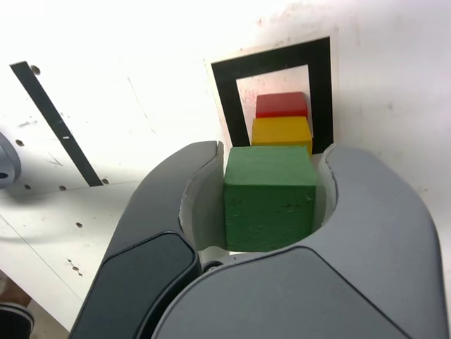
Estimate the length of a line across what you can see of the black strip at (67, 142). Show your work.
True size ≈ 14.8 cm
Endpoints: (17, 63), (95, 185)
Size in pixels = √((95 - 17)² + (185 - 63)²) = 145 px
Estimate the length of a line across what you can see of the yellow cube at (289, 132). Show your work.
True size ≈ 4.3 cm
Endpoints: (252, 127), (311, 135)
Size in pixels = √((311 - 252)² + (135 - 127)²) = 60 px
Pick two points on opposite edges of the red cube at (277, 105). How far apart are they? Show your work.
True size ≈ 4.0 cm
Endpoints: (256, 105), (306, 105)
Size in pixels = 306 - 256 = 50 px
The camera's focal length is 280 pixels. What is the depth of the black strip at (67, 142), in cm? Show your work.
Distance from the camera = focal length · true size / size in pixels = 280 · 14.8 / 145 = 28.6 cm
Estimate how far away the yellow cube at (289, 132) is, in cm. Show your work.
Distance from the camera = focal length · true size / size in pixels = 280 · 4.3 / 60 = 20.1 cm
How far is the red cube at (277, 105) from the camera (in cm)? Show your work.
Distance from the camera = focal length · true size / size in pixels = 280 · 4.0 / 50 = 22.4 cm
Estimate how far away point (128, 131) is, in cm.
28.6
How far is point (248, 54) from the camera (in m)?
0.229
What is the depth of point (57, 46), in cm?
24.5
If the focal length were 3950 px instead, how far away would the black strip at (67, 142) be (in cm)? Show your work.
Distance from the camera = focal length · true size / size in pixels = 3950 · 14.8 / 145 = 403.2 cm
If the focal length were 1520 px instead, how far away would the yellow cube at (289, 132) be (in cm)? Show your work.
Distance from the camera = focal length · true size / size in pixels = 1520 · 4.3 / 60 = 108.9 cm
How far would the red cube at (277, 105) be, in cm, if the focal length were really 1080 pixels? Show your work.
Distance from the camera = focal length · true size / size in pixels = 1080 · 4.0 / 50 = 86.4 cm
